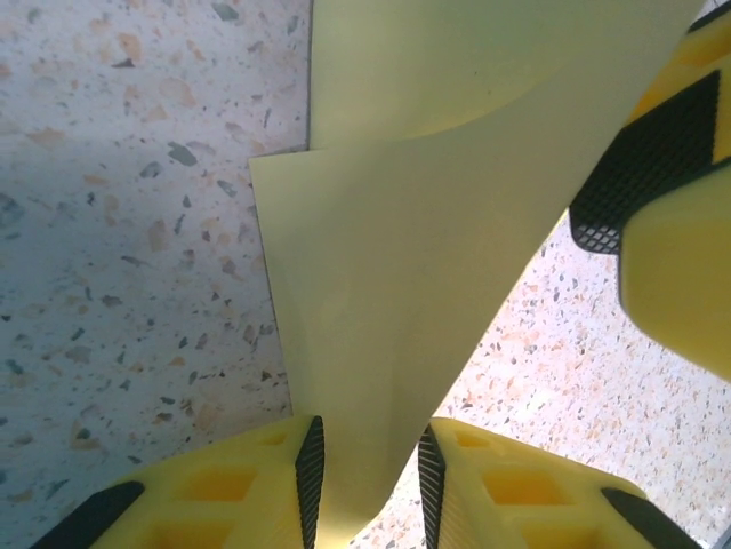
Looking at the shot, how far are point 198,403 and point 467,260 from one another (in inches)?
2.30

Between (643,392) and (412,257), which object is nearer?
(412,257)

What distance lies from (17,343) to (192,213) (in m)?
0.034

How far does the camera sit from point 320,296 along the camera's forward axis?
9.1cm

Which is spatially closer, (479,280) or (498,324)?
(479,280)

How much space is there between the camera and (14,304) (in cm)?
6.8

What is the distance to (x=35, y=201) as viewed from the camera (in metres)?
0.068

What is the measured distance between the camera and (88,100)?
70 mm

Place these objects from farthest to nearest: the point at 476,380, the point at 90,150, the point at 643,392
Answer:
1. the point at 643,392
2. the point at 476,380
3. the point at 90,150

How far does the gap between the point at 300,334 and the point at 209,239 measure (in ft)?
0.087

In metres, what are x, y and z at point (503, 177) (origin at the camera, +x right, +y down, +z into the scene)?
(0.025, -0.017, 0.080)

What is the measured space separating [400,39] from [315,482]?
0.089m

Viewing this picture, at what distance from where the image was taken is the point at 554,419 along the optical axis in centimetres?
14.9

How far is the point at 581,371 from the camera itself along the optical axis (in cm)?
15.4

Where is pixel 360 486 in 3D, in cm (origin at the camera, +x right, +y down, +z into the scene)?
(-0.1, 4.8, 10.0)

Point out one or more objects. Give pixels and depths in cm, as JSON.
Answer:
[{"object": "pale-yellow paper sheet", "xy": [400, 286], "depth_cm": 9.0}]

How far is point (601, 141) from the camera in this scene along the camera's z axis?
0.220ft

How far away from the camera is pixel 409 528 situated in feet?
0.394
